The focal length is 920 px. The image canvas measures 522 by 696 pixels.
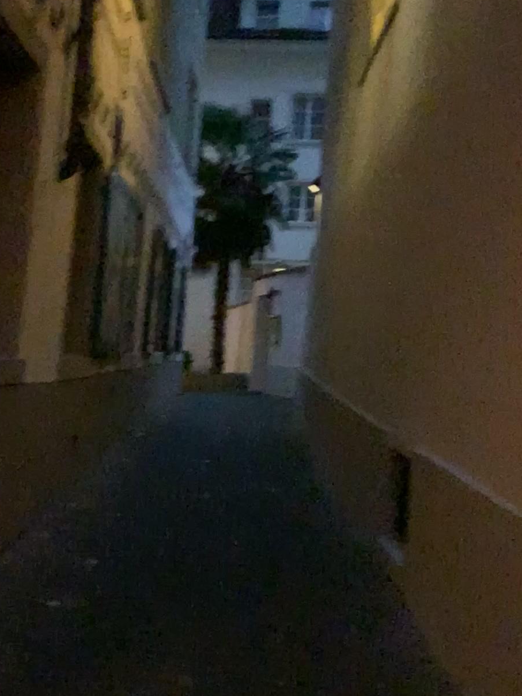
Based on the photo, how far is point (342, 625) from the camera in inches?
160

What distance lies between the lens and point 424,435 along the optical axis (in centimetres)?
446

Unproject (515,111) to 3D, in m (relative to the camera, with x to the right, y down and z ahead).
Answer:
(0.92, -0.86, 3.41)

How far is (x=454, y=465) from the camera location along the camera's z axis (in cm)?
383

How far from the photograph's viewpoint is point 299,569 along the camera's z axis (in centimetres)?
494

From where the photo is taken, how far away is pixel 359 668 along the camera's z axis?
3.56m

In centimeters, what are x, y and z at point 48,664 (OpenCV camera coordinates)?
(-81, 121, 342)

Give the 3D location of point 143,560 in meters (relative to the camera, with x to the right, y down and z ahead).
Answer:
(-0.63, 1.15, 4.89)

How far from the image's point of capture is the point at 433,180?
4701 millimetres

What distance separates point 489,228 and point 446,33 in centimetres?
151

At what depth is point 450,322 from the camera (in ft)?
13.6

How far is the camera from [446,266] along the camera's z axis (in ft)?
14.1

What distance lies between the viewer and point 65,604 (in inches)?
161
